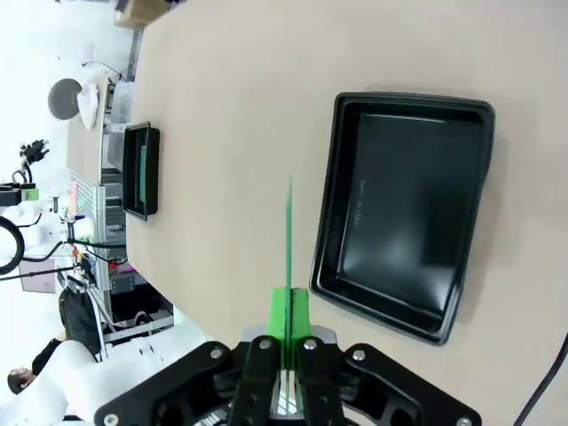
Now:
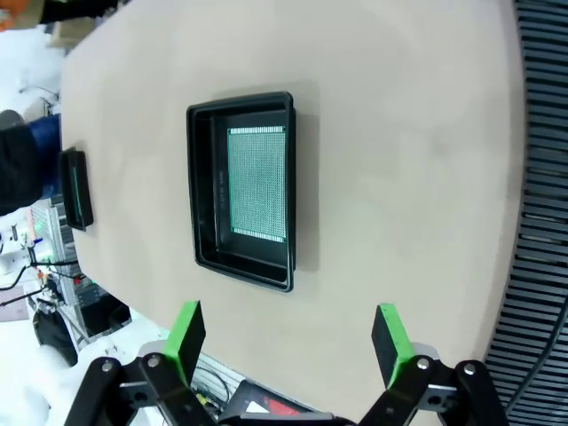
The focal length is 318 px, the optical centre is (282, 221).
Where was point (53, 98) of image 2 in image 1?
[117, 76]
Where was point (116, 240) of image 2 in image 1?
[184, 237]
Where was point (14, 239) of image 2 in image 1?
[54, 211]
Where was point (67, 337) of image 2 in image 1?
[92, 321]
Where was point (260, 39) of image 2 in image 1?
[439, 33]
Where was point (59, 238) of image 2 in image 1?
[102, 218]
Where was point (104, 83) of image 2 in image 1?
[199, 56]
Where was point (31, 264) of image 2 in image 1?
[68, 241]
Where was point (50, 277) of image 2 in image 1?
[85, 256]
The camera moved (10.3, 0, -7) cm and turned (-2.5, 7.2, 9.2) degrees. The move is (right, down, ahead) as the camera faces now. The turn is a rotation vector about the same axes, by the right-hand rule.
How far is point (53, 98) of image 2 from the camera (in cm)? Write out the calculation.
In image 1: (117, 76)
Lens distortion: too large to triangulate
Depth by eye ≈ 247.8 cm
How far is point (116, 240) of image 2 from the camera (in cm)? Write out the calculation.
In image 1: (184, 237)
Lens distortion: too large to triangulate
Depth by eye ≈ 57.4 cm
